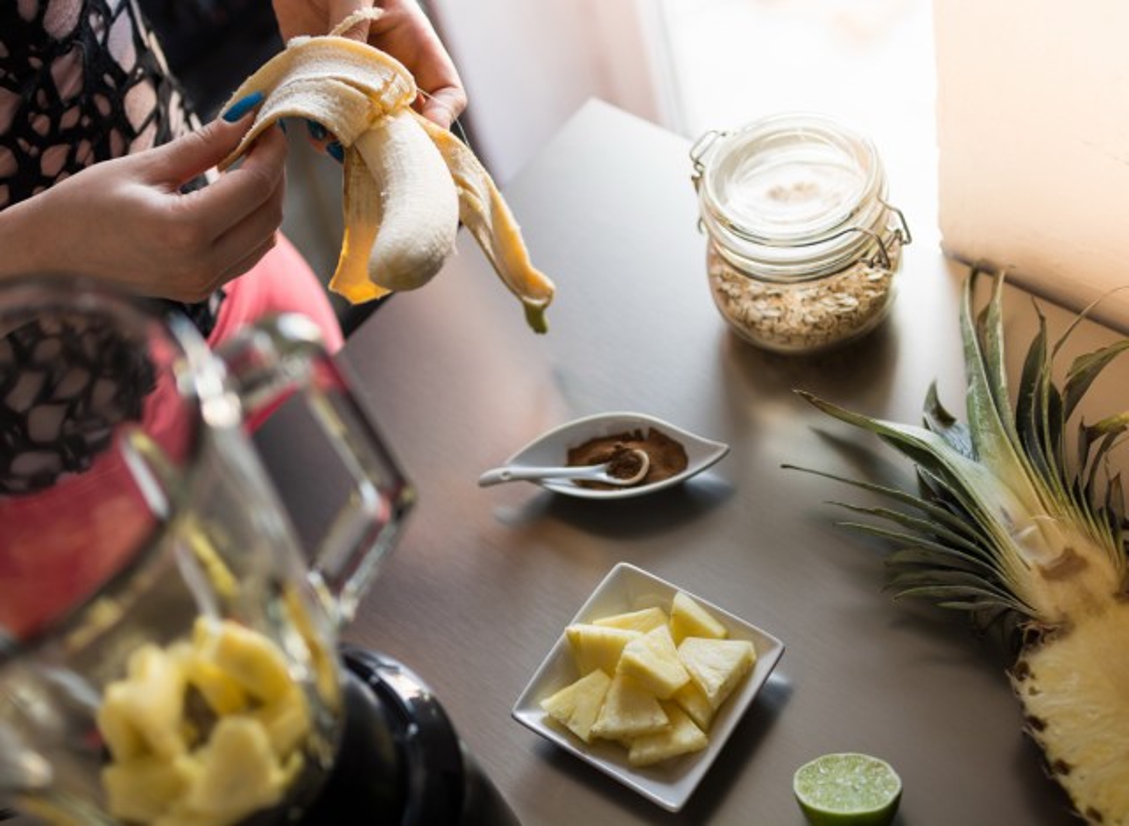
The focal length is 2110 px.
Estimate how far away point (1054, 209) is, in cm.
126.3
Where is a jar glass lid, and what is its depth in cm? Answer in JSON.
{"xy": [792, 179], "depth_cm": 131.1}
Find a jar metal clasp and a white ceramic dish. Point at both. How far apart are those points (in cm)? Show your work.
Jar metal clasp: at (881, 242), depth ≈ 127.5 cm
White ceramic dish: at (613, 754), depth ≈ 116.6 cm
Offset in the image plane ≈ 33.4 cm
Depth offset = 127.5 − 116.6 = 10.9 cm
Straight-line distance = √(offset in the image plane² + depth offset²) = √(33.4² + 10.9²) = 35.1 cm
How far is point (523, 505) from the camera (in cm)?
131.0
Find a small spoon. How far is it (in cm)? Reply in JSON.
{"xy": [568, 473], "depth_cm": 129.1}
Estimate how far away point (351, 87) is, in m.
1.199
